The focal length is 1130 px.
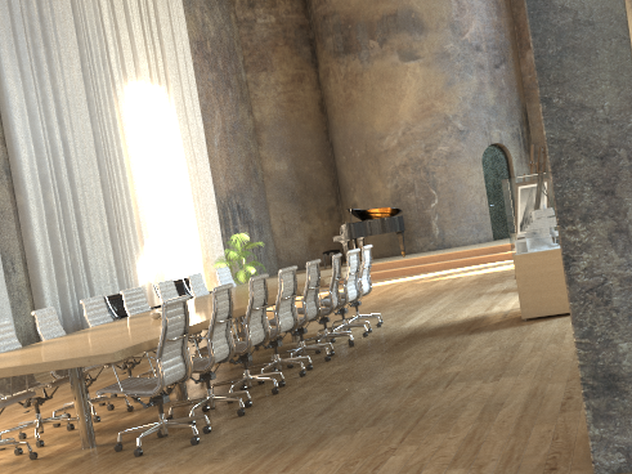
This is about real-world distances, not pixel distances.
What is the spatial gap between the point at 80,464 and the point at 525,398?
122 inches

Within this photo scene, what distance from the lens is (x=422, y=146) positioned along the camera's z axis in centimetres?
2661

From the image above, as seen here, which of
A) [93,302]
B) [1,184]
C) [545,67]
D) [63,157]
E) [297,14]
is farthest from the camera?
[297,14]

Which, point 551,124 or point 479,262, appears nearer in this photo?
point 551,124

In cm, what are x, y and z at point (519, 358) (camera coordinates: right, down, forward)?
(170, 102, 935)

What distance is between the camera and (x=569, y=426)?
6366 millimetres

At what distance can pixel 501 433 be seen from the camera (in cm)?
651

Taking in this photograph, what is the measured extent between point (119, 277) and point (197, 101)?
6.06 meters

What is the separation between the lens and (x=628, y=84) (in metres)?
5.08

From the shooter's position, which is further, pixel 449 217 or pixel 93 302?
pixel 449 217

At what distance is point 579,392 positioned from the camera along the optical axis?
7.38 metres

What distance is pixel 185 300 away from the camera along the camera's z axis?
8.15m

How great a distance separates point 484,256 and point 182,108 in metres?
6.95

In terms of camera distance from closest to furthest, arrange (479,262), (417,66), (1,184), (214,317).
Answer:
(214,317)
(1,184)
(479,262)
(417,66)

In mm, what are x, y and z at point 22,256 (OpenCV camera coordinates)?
(-4182, 299, 16572)

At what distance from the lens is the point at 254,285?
974 centimetres

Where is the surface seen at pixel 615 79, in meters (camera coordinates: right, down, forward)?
(1.36, -0.72, 5.09)

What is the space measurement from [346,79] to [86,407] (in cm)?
1981

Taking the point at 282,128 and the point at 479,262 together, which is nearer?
the point at 479,262

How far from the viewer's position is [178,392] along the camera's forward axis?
10292 millimetres

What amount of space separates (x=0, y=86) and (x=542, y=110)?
42.0 ft

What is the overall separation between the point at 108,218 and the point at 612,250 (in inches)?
582

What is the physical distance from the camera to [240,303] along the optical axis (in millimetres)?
10669
